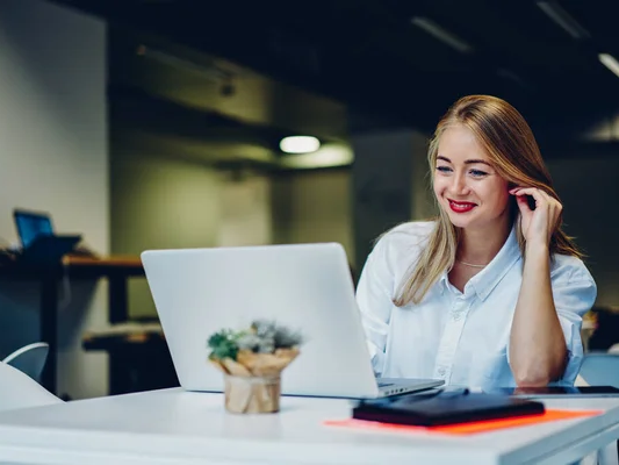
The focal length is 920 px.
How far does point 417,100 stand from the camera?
9.09m

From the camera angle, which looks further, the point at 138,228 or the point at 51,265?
the point at 138,228

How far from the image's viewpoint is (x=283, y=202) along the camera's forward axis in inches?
544

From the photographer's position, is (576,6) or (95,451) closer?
(95,451)

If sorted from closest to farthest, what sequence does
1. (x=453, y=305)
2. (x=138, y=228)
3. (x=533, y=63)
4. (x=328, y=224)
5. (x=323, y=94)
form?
(x=453, y=305) < (x=323, y=94) < (x=533, y=63) < (x=138, y=228) < (x=328, y=224)

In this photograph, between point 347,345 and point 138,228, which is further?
point 138,228

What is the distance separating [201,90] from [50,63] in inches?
146

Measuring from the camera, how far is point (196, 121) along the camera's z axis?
10463 mm

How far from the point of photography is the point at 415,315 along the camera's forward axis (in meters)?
2.06

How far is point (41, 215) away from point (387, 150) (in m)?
5.60

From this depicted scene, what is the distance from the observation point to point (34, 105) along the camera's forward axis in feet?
19.7

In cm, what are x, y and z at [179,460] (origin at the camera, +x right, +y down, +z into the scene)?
(-15, 26, 106)

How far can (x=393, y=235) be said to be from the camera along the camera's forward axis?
2.25 m

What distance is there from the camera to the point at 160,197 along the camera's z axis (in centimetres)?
1164

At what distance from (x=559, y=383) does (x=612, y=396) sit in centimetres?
42

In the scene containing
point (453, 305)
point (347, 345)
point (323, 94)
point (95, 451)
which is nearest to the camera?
point (95, 451)

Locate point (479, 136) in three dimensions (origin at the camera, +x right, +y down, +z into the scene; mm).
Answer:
(364, -206, 1983)

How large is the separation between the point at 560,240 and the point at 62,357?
4813 mm

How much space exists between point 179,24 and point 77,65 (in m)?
0.90

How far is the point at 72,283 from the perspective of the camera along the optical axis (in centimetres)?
634

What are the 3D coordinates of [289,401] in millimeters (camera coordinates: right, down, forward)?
(-30, 259, 1413)

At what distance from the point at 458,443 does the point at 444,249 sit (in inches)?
43.7

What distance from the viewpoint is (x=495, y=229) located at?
6.90 feet
